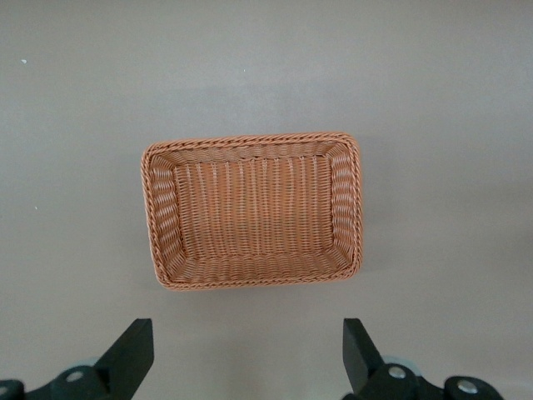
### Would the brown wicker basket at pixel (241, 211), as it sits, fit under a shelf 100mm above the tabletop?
yes

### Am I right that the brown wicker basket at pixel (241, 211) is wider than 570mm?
no

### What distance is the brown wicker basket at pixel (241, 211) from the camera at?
573mm

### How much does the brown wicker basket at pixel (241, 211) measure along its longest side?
337mm

